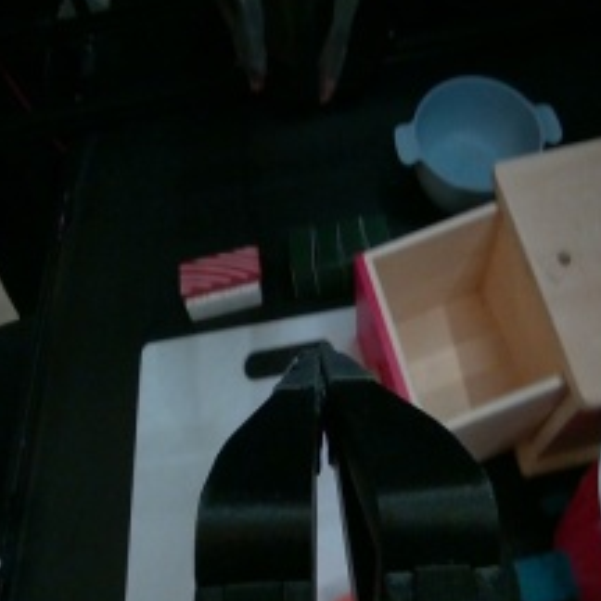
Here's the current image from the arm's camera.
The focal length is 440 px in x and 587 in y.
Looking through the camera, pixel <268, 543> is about 69 millimetres away.
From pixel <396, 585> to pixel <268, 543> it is 21 millimetres.
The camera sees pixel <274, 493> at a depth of 72 millimetres.
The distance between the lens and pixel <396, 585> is 69 millimetres.
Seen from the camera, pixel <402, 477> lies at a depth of 74 millimetres.
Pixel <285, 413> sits 97 millimetres from the camera.
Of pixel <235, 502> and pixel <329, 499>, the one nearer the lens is pixel <235, 502>.
